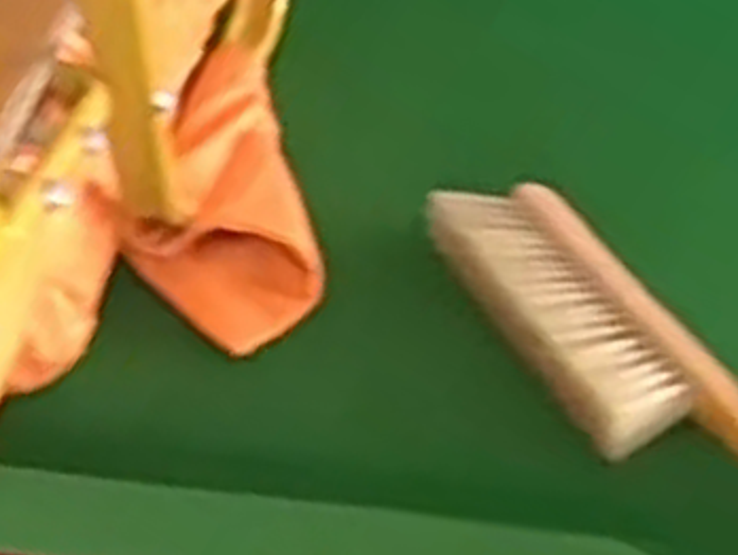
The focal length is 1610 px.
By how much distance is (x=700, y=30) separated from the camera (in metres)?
1.488

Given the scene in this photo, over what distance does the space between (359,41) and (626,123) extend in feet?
0.844

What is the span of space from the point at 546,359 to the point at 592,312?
0.163 feet

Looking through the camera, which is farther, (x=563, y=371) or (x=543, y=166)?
(x=543, y=166)

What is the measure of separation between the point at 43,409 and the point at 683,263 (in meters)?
0.733

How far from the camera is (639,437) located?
957mm

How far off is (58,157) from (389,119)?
663 mm

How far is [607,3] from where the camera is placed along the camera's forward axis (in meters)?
1.490

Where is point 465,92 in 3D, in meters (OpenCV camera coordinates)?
(0.088, -0.169, 1.462)

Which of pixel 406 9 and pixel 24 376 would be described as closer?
pixel 24 376

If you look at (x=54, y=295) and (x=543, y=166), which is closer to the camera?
(x=54, y=295)

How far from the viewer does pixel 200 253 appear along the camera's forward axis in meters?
1.030

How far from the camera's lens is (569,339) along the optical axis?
99.2 centimetres

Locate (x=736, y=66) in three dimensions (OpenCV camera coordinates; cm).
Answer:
(33.4, -19.3, 148.4)

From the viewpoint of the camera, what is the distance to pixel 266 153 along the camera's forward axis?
1129mm

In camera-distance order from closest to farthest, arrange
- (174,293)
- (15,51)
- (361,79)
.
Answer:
(15,51) < (174,293) < (361,79)

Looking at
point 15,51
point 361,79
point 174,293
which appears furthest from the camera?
point 361,79

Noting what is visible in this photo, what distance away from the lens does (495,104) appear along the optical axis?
1.466 m

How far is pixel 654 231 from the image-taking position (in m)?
1.526

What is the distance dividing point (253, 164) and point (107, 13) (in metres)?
0.282

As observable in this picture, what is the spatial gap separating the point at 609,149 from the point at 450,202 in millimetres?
454

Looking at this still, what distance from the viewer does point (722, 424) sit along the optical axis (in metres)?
0.951

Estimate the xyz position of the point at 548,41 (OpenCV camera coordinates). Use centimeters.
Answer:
(16.4, -21.7, 147.9)
